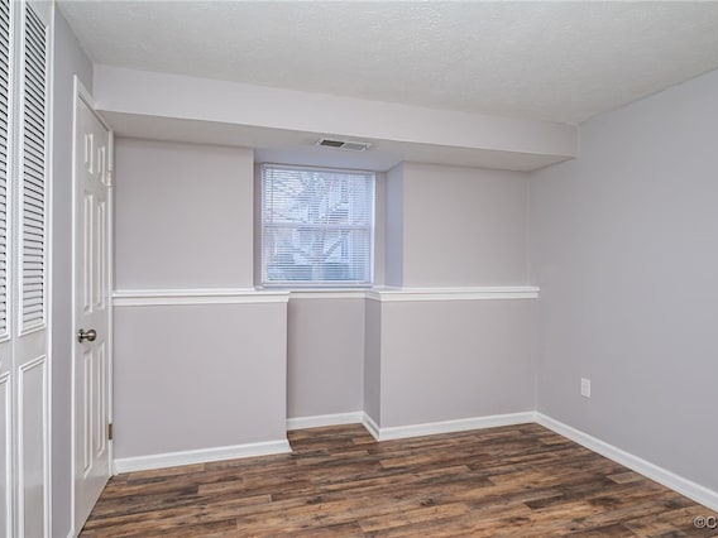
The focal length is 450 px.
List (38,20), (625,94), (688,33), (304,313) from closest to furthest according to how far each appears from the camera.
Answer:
1. (38,20)
2. (688,33)
3. (625,94)
4. (304,313)

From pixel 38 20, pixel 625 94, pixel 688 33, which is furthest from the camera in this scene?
pixel 625 94

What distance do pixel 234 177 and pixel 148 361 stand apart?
133cm

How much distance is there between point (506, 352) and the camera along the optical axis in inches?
147

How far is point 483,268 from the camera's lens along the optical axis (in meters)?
3.77

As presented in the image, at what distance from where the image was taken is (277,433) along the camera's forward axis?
3160mm

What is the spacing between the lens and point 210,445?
3027mm

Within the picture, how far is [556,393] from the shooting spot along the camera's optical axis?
3.56 meters

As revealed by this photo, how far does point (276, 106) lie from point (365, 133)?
57 centimetres

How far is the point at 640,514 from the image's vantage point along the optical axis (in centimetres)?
234

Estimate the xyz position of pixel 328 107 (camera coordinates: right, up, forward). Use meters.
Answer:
(-0.19, 0.99, 2.79)

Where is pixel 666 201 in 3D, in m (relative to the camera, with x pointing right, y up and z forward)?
(1.83, 0.40, 2.65)

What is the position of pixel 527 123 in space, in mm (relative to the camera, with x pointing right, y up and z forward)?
(1208, 1045, 3217)

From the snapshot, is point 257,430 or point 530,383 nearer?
point 257,430

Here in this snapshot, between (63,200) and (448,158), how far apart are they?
8.11 feet

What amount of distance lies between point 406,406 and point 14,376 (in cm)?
255

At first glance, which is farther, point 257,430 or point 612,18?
point 257,430

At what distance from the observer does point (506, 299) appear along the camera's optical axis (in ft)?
12.2

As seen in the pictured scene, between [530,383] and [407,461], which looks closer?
[407,461]

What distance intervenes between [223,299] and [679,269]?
2.79m

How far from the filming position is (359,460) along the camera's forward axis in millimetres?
3036

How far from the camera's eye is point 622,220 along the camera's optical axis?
2946mm

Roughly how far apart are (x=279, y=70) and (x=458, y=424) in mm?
2837
